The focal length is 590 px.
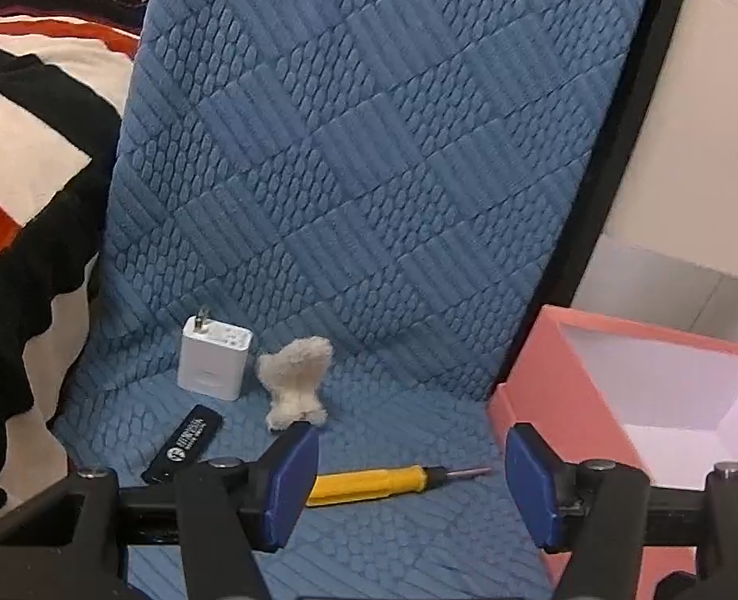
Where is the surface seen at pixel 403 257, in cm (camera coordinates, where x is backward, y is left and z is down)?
(-47.7, -2.7, -3.4)

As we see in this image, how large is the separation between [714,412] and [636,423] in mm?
109

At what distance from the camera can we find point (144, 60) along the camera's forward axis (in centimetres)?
37.9

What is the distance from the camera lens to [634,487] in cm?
9.4

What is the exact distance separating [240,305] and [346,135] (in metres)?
0.164

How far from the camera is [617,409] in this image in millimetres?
553

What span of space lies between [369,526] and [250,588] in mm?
341

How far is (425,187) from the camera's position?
452 millimetres

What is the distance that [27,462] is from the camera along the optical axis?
29.2 centimetres

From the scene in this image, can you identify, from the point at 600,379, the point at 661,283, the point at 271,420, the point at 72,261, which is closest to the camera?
the point at 72,261

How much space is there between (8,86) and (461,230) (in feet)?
1.286

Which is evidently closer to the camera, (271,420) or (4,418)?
(4,418)

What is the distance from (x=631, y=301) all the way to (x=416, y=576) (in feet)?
2.783

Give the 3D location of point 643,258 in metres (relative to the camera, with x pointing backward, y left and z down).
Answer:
(-1.021, -0.507, -0.077)

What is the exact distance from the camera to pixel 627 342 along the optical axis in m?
0.508

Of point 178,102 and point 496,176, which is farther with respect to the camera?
point 496,176

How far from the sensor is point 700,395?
1.849 feet

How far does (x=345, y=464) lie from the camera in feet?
1.427

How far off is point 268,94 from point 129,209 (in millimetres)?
136

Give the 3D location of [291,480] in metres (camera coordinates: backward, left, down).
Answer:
(-0.120, 0.016, 0.038)

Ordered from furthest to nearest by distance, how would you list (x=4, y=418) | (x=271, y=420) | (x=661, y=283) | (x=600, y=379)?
(x=661, y=283) > (x=600, y=379) > (x=271, y=420) > (x=4, y=418)

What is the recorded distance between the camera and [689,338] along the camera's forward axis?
0.521 m

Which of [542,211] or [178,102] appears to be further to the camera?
[542,211]
